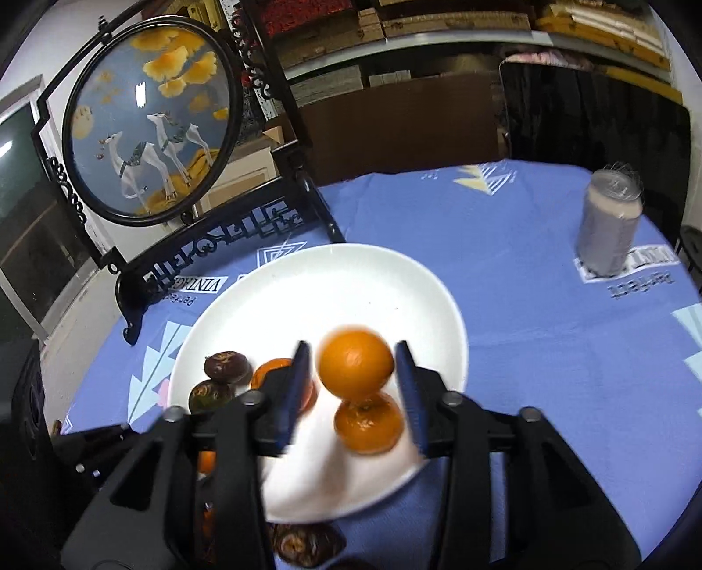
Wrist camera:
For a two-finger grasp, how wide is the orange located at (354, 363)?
0.032 m.
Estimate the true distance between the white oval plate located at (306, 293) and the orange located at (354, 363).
0.179 m.
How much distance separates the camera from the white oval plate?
0.277 m.
